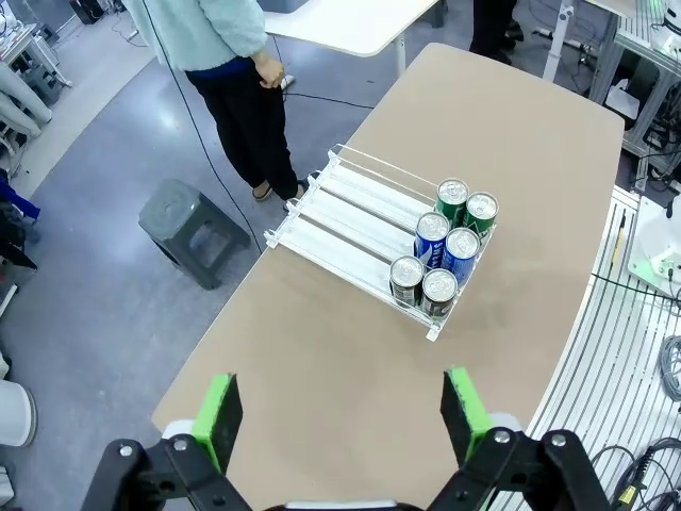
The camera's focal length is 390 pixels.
the white dispenser @ (351, 219) distance from lens: 0.76 m.
camera distance the spot at (217, 174) minus the spot at (235, 334): 1.38 m.
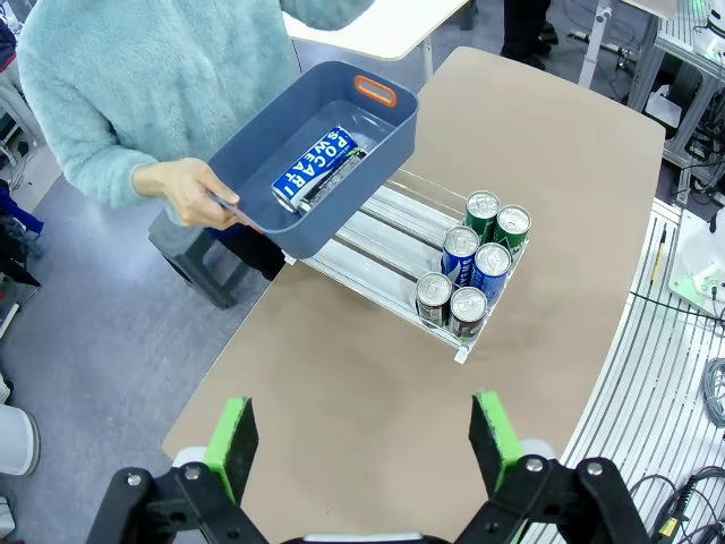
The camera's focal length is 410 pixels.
the spot at (540, 82) distance from lens: 0.87 m.
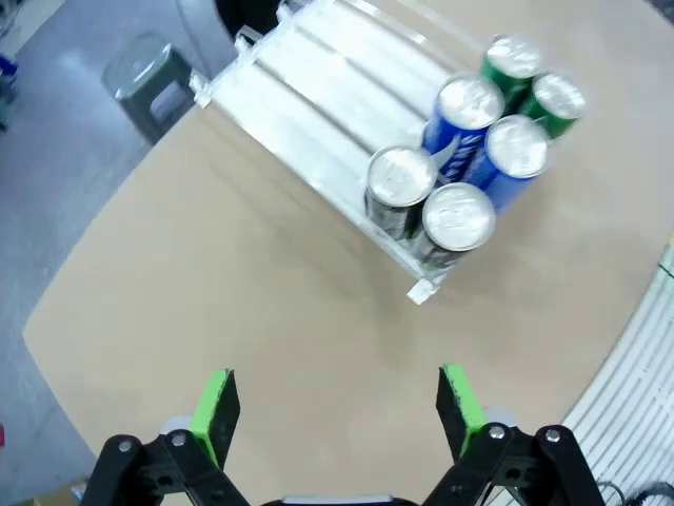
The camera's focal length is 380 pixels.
the spot at (615, 164) distance from lens: 0.39 m.
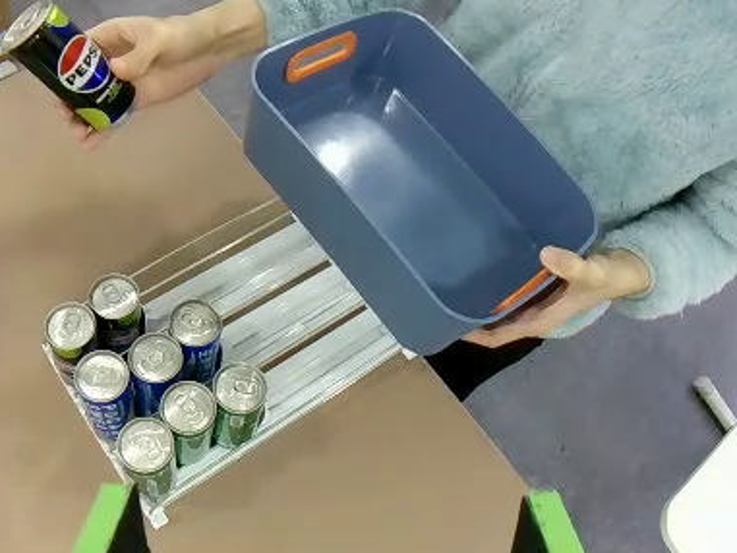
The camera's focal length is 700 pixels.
the spot at (33, 501) distance from lens: 0.66 m.
